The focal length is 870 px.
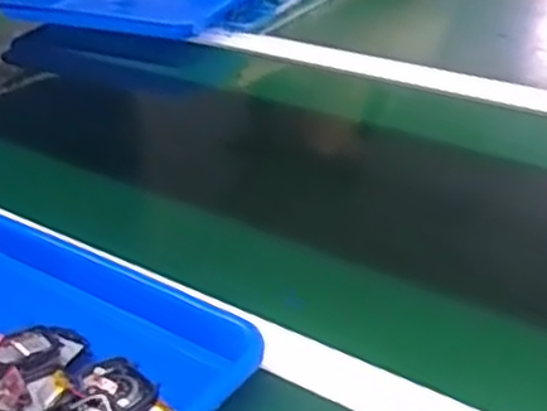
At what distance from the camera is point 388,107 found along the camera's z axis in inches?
61.01

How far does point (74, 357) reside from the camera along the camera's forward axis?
55.5 centimetres

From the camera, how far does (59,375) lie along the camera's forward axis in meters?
0.53

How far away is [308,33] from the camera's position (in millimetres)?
1138

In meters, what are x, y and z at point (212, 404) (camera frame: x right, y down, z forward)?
(-0.036, 0.118, 0.510)

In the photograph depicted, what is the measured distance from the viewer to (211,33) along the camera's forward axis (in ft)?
3.42

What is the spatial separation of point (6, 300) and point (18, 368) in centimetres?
16.8

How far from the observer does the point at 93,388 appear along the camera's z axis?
516 mm

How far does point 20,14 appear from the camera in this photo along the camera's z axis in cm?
121.1

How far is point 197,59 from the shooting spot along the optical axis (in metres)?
1.22

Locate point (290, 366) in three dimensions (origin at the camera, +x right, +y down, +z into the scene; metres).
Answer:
(0.011, 0.104, 0.561)

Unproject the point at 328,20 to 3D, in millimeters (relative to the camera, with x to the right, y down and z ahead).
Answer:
(69, -238, 1163)

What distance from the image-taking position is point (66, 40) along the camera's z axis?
45.96 inches
